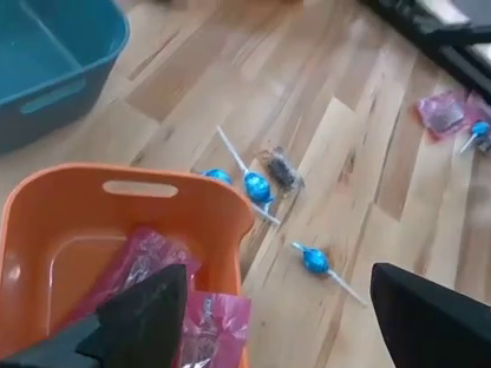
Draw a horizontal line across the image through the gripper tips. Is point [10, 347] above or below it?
below
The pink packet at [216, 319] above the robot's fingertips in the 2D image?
no
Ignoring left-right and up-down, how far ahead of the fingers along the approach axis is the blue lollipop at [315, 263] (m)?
~0.210 m
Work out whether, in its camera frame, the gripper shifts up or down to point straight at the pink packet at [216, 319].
down
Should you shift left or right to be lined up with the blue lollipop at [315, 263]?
right
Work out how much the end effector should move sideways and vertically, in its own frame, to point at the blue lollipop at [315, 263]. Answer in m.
0.049 m to the right; 0.101 m down
